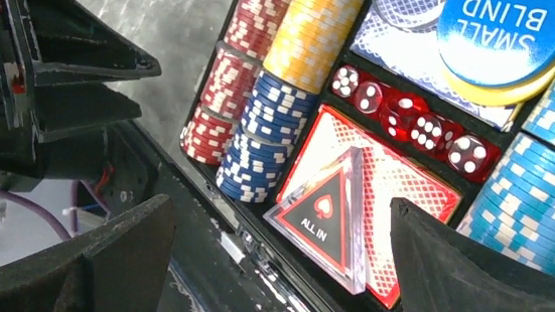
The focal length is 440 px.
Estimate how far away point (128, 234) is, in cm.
10.9
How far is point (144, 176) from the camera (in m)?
0.399
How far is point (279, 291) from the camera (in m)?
0.286
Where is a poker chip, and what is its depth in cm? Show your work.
Pixel: (311, 36)
Endpoints: (287, 11), (347, 38)
Span in pixels = √((347 - 287)² + (38 - 11)²) = 66 px
Actual span ≈ 3.6 cm
Depth = focal length × actual span / span in pixels = 440 × 3.6 / 66 = 24.0 cm
